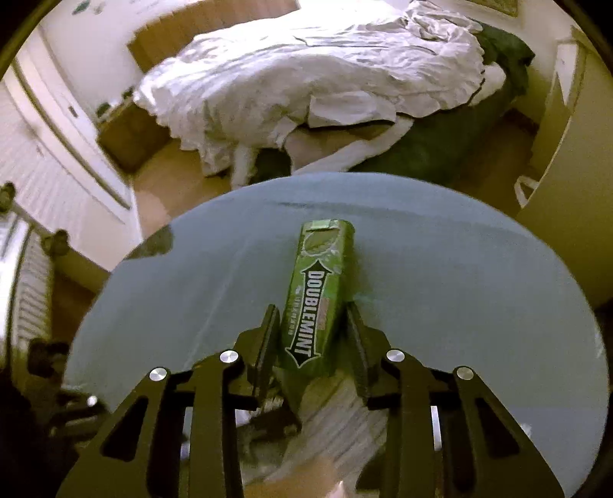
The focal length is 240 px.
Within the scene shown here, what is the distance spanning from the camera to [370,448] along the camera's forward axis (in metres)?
0.090

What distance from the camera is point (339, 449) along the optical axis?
9.4cm

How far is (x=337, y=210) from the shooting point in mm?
155

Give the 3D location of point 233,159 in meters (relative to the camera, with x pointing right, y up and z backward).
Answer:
(-0.152, 0.188, -0.429)

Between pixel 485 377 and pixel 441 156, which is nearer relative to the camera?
pixel 485 377

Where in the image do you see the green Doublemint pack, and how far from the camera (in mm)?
(320,291), 113 mm

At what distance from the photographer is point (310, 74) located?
0.906 feet

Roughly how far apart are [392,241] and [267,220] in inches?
3.33

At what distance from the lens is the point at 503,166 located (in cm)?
70.7

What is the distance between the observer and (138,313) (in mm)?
152

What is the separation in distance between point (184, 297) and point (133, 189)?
68.64 inches

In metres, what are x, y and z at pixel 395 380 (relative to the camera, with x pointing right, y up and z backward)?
(0.029, -0.043, -0.068)

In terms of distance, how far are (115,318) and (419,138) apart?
54.7cm

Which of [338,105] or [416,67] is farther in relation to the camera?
[416,67]

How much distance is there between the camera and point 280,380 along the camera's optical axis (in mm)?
118

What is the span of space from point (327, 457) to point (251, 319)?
9.3 centimetres

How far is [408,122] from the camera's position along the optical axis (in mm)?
379

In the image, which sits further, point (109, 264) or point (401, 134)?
point (109, 264)
